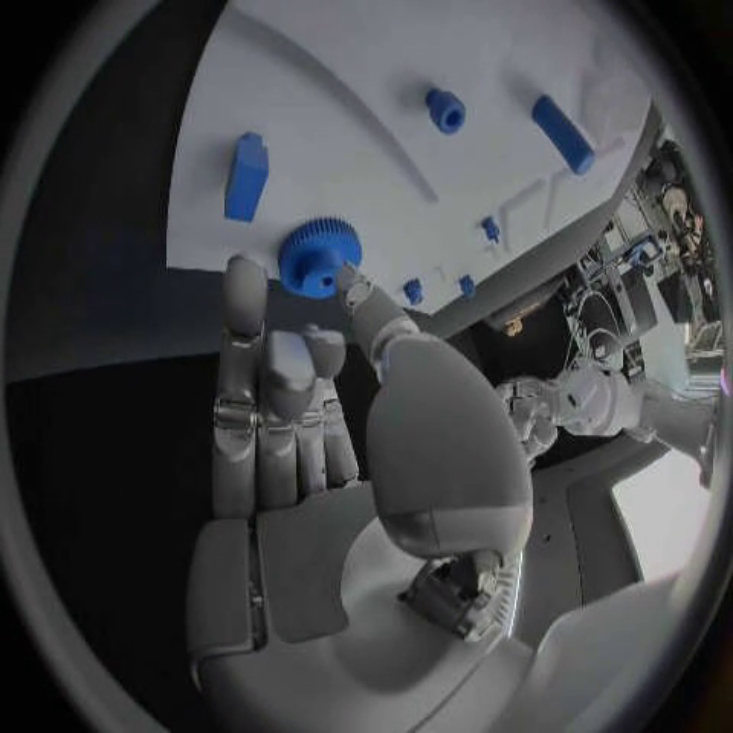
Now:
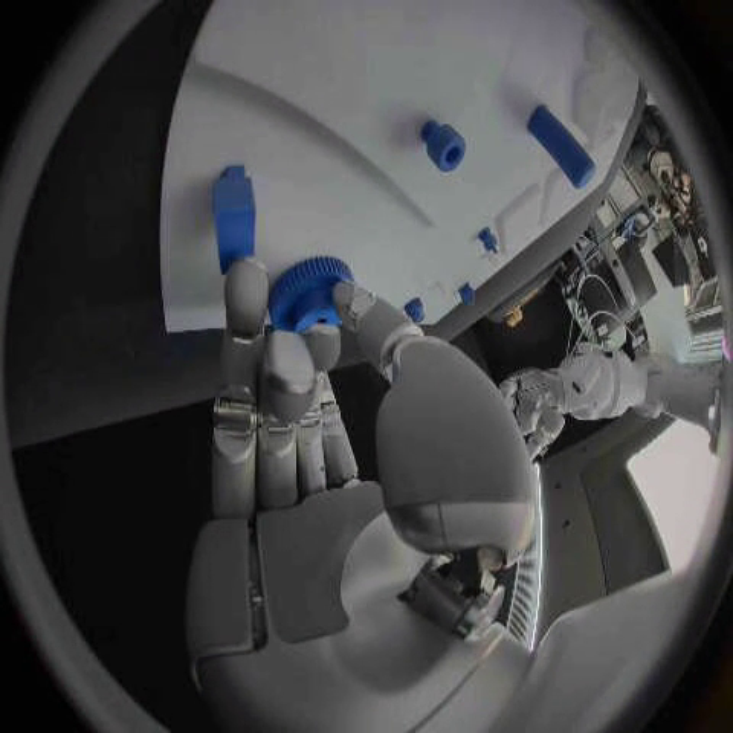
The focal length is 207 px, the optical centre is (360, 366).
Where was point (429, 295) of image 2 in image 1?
[429, 278]
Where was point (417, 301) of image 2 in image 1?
[416, 282]
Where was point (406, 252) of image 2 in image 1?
[409, 225]
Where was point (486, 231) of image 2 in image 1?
[489, 220]
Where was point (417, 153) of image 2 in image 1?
[422, 116]
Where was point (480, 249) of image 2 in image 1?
[482, 238]
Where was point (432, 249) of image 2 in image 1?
[435, 227]
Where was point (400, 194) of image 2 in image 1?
[406, 161]
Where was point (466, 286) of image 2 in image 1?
[467, 277]
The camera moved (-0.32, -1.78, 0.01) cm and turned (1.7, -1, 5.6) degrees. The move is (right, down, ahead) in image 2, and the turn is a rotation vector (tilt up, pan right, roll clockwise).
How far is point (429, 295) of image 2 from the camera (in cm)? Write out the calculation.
Same point in image 1: (429, 278)
Lens distortion: too large to triangulate
Depth ~ 24.4 cm
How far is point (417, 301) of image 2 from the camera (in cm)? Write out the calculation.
Same point in image 1: (416, 282)
Lens distortion: too large to triangulate
Depth ~ 22.7 cm
